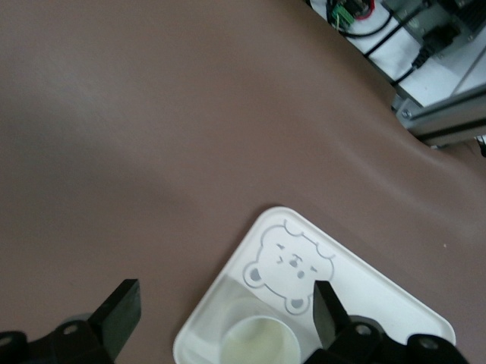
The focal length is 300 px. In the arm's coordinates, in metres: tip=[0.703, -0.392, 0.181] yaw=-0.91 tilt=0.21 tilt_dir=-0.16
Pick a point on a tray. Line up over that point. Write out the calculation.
Tray: pixel (284, 254)
Going straight down, the gripper lands at: (213, 247)
Error right in the image ≈ 0.085 m
Error up in the image ≈ -0.011 m
Image right, in the arm's axes = (cos(yaw), sin(yaw)) = (cos(-0.91), sin(-0.91)) = (0.614, -0.790)
Image up, in the arm's axes = (-sin(yaw), cos(yaw)) = (0.790, 0.614)
Move = error right × image right + error up × image up = 0.085 × (0.614, -0.790) + (-0.011) × (0.790, 0.614) = (0.043, -0.074) m
Goal = tip + move = (0.703, -0.392) + (0.043, -0.074) = (0.746, -0.466) m
Length of the move = √(0.043² + (-0.074)²) = 0.086 m
Already lined up (within 0.02 m)? 0.086 ≥ 0.02, so no
